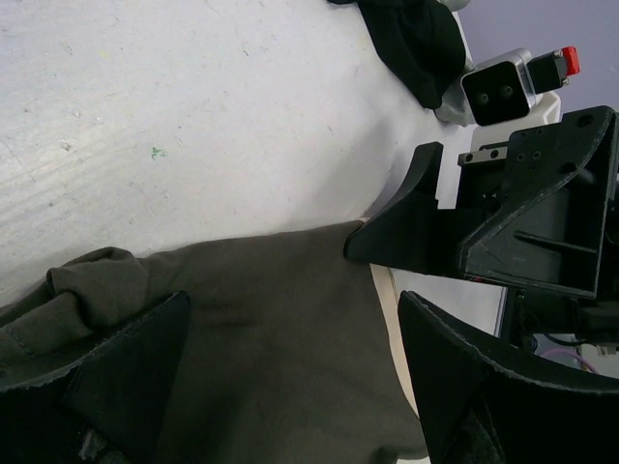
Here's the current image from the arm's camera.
Compared with pixel <460, 43>, is pixel <428, 391> farther from the camera? True or false? false
Compared with pixel <433, 230>, is pixel <281, 296> farther from the camera? True or false? false
Compared with pixel <491, 43>, is pixel <312, 289> farther from the camera? True or false? false
Find the depth of pixel <269, 246>. (in m) Just the number. 0.19
For the log: distance between pixel <312, 289> and pixel <269, 246>? (in m) Just the number. 0.04
